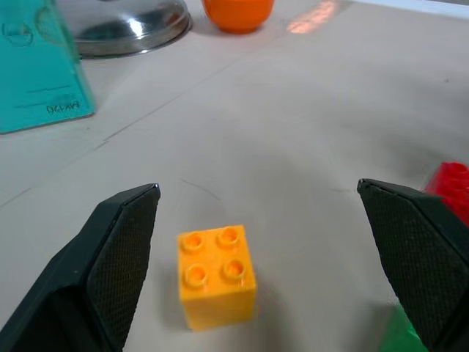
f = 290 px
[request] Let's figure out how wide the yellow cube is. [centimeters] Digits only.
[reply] 3.1
